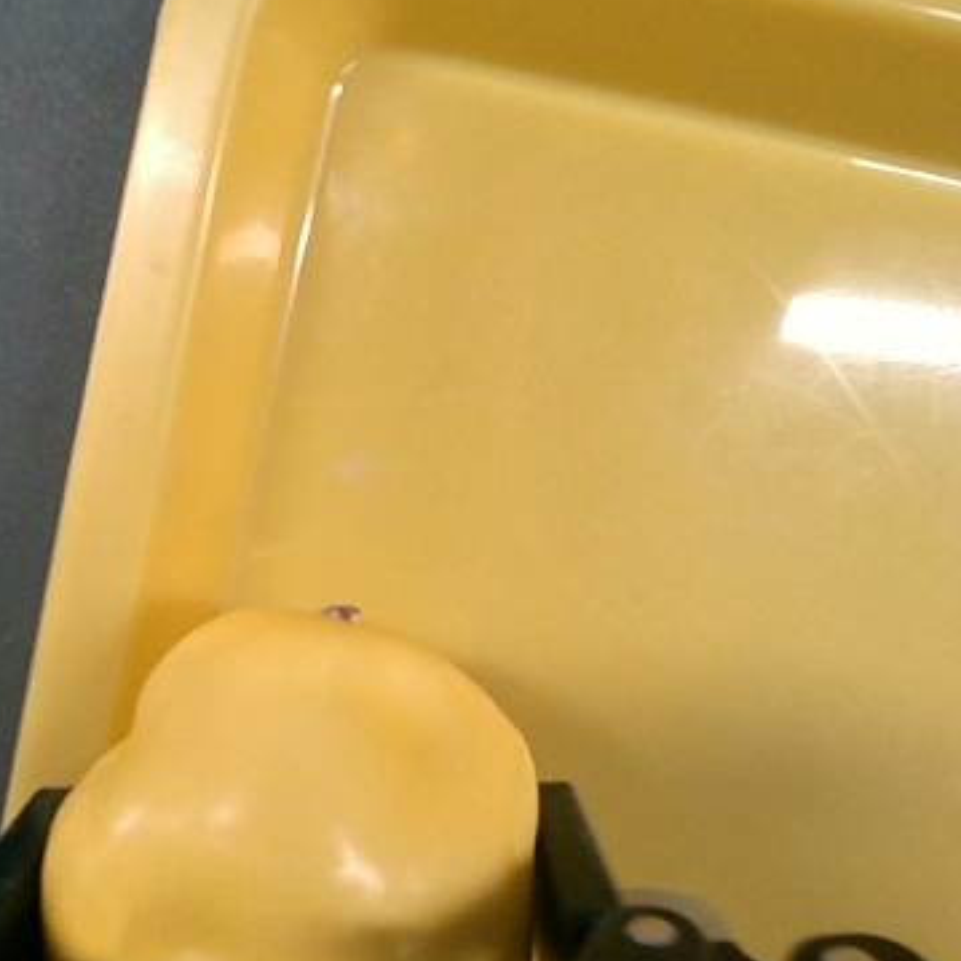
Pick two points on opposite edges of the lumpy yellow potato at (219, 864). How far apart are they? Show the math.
Actual size ≈ 6.3 cm
Opposite edges: (48, 856), (532, 879)
Size in pixels = √((532 − 48)² + (879 − 856)²) = 485 px
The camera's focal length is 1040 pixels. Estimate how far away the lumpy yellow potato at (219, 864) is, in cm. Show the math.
Depth = focal length × actual size / size in pixels = 1040 × 6.3 / 485 = 13.5 cm
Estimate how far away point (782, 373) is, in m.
0.182
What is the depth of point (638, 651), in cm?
18.4
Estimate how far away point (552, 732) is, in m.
0.184
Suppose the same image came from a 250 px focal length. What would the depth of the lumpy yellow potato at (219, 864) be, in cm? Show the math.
Depth = focal length × actual size / size in pixels = 250 × 6.3 / 485 = 3.2 cm
